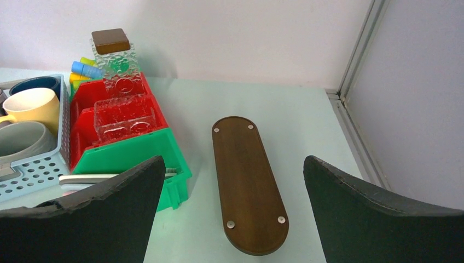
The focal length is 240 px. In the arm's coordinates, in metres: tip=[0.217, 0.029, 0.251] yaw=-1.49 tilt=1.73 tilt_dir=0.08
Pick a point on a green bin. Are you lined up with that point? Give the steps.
Green bin: at (128, 156)
Where the gripper would land if lowered straight down: below the image
Offset right in the image ≈ -0.183 m
Offset up in the image ≈ 0.181 m
Image right, in the arm's axes = (cos(yaw), sin(yaw)) = (cos(-1.49), sin(-1.49)) = (0.081, -0.997)
Image up, in the arm's axes = (-sin(yaw), cos(yaw)) = (0.997, 0.081)
Move = offset right * image right + offset up * image up = -0.183 * (0.081, -0.997) + 0.181 * (0.997, 0.081) = (0.166, 0.197) m
New position = tip + move = (0.217, 0.029) + (0.166, 0.197) = (0.383, 0.226) m
Distance to move = sqrt(0.166^2 + 0.197^2) = 0.258 m
Lined up (within 0.02 m)? 0.258 >= 0.02, so no
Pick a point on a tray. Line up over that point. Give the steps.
Tray: at (248, 187)
Where the gripper would land if lowered straight down: below the image
Offset right in the image ≈ 0.028 m
Offset up in the image ≈ 0.144 m
Image right, in the arm's axes = (cos(yaw), sin(yaw)) = (cos(-1.49), sin(-1.49)) = (0.081, -0.997)
Image up, in the arm's axes = (-sin(yaw), cos(yaw)) = (0.997, 0.081)
Move = offset right * image right + offset up * image up = 0.028 * (0.081, -0.997) + 0.144 * (0.997, 0.081) = (0.146, -0.016) m
New position = tip + move = (0.217, 0.029) + (0.146, -0.016) = (0.363, 0.013) m
Distance to move = sqrt(0.146^2 + (-0.016)^2) = 0.147 m
Lined up before moving (within 0.02 m)? 0.147 >= 0.02, so no
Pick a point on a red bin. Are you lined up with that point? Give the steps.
Red bin: at (81, 129)
Where the gripper would land if lowered straight down: below the image
Offset right in the image ≈ -0.299 m
Offset up in the image ≈ 0.251 m
Image right, in the arm's axes = (cos(yaw), sin(yaw)) = (cos(-1.49), sin(-1.49)) = (0.081, -0.997)
Image up, in the arm's axes = (-sin(yaw), cos(yaw)) = (0.997, 0.081)
Move = offset right * image right + offset up * image up = -0.299 * (0.081, -0.997) + 0.251 * (0.997, 0.081) = (0.226, 0.318) m
New position = tip + move = (0.217, 0.029) + (0.226, 0.318) = (0.443, 0.347) m
Distance to move = sqrt(0.226^2 + 0.318^2) = 0.390 m
Lined up (within 0.02 m)? 0.390 >= 0.02, so no
